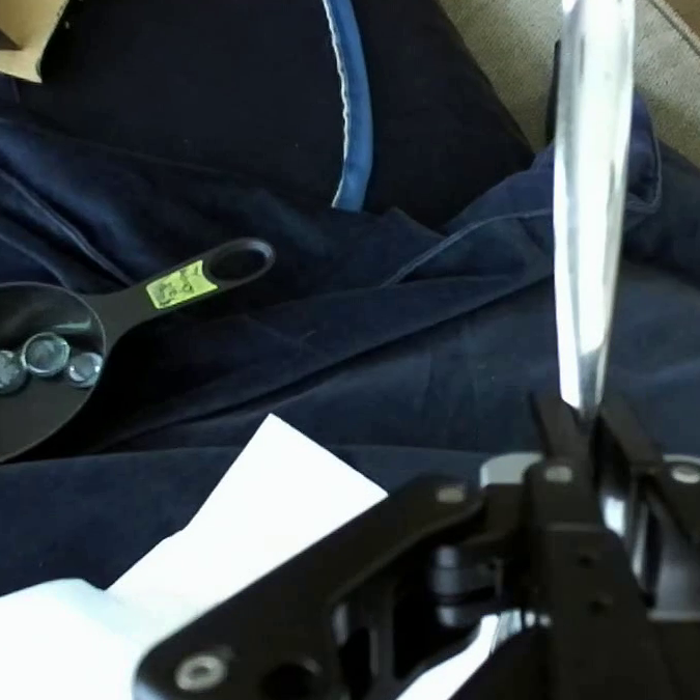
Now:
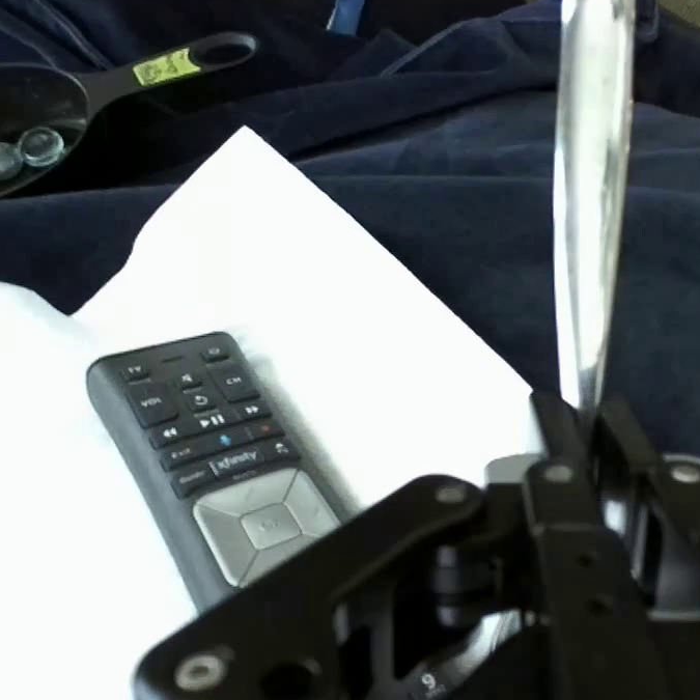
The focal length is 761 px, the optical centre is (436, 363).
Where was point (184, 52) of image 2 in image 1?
[197, 265]
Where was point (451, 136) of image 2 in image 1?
[473, 357]
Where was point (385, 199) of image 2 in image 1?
hidden
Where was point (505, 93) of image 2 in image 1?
[520, 292]
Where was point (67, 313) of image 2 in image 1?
[108, 587]
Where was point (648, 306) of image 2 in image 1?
hidden
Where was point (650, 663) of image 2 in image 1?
on the gripper
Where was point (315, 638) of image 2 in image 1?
on the gripper
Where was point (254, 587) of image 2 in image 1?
on the gripper
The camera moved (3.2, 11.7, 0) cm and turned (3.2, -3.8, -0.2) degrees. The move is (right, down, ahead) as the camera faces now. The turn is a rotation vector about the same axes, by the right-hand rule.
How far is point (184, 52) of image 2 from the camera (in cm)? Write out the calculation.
In image 1: (197, 265)
Lens distortion: small
Without the rotation = (197, 265) rotated by (-3.2, 3.8, 0.2) degrees = (253, 309)
Shift in y = 309 - 52 = 257 px
Pixels from centre = 309 - 363 = -54 px
Depth = (focal length · move down - pixels from centre · move ahead) / shift = (761 · 11.7 - (-54) · 0) / 257 = (8903.7 - 0) / 257 = 8903.7 / 257 = 34.6 cm
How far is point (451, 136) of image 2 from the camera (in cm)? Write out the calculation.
In image 1: (473, 357)
Lens distortion: small
Without the rotation = (473, 357) rotated by (-3.2, 3.8, 0.2) degrees = (524, 400)
Shift in y = 400 - 136 = 264 px
Pixels from centre = 400 - 363 = 37 px
Depth = (focal length · move down - pixels from centre · move ahead) / shift = (761 · 11.7 - 37 · 0) / 264 = (8903.7 - 0) / 264 = 8903.7 / 264 = 33.7 cm
